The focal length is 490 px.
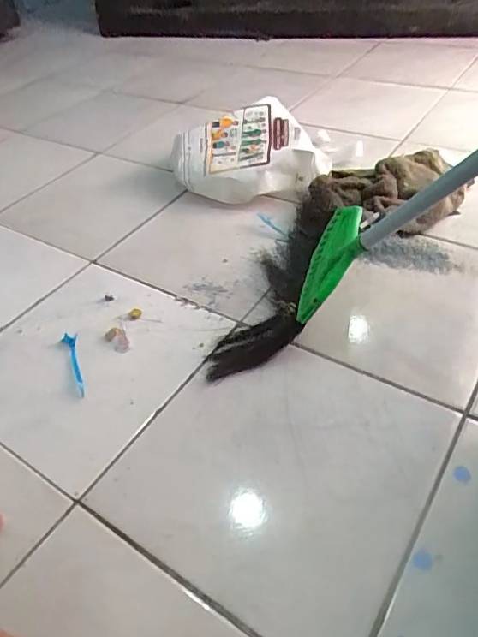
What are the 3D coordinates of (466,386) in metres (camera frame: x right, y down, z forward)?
(0.266, 0.080, 0.570)

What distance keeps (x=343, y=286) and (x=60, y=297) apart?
445 mm

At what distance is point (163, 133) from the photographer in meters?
1.01

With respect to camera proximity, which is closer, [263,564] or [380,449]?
[263,564]

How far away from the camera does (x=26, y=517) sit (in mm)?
504

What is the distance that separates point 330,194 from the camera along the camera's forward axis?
870 mm

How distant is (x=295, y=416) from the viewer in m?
0.56

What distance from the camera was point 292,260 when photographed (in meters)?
0.76

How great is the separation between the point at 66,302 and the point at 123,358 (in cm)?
18.3

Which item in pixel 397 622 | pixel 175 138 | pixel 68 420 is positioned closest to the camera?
pixel 397 622

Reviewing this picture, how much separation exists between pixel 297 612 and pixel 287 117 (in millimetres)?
822

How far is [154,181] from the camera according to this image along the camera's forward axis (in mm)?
1063

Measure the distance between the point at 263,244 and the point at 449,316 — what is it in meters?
0.31

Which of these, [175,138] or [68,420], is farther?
[175,138]

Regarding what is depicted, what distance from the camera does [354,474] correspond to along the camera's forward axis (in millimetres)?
503

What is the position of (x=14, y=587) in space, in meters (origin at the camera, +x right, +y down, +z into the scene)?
(-0.211, 0.254, 0.458)

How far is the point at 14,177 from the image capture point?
1.39 metres

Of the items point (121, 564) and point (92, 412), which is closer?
point (121, 564)

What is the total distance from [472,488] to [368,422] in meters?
0.12

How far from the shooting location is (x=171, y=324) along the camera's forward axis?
69.3 cm

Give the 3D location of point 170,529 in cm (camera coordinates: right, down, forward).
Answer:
(-6.7, 20.9, 48.1)

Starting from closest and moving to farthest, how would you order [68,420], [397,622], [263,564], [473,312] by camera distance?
[397,622] < [263,564] < [68,420] < [473,312]

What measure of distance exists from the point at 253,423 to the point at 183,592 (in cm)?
18.6
